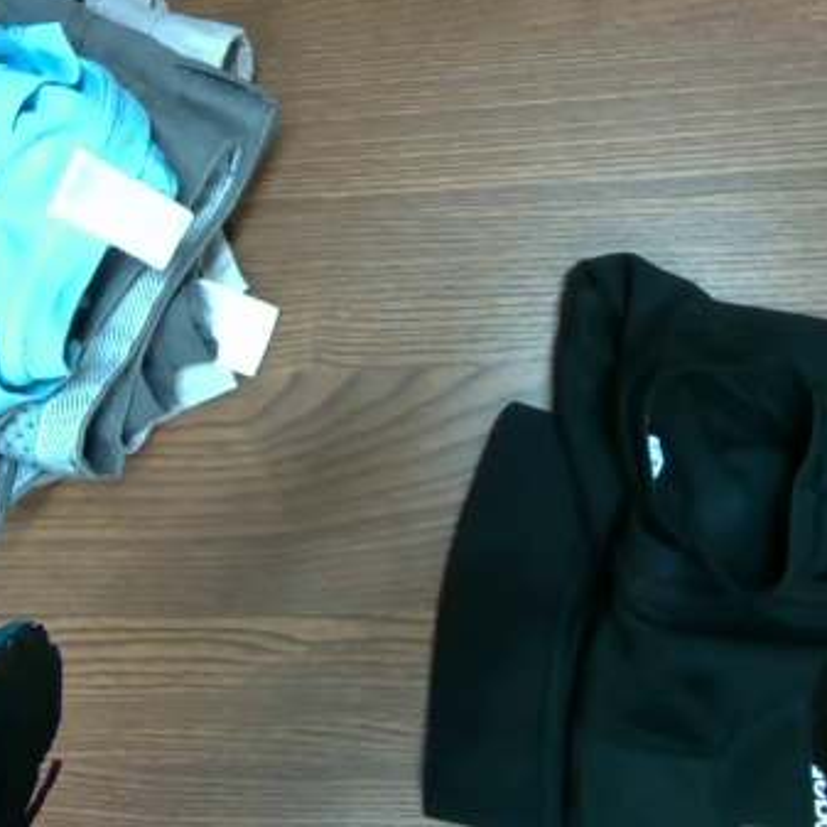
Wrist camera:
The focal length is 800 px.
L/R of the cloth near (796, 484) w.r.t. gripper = right
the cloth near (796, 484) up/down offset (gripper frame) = 121 millimeters down
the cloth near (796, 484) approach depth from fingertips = 226 millimeters
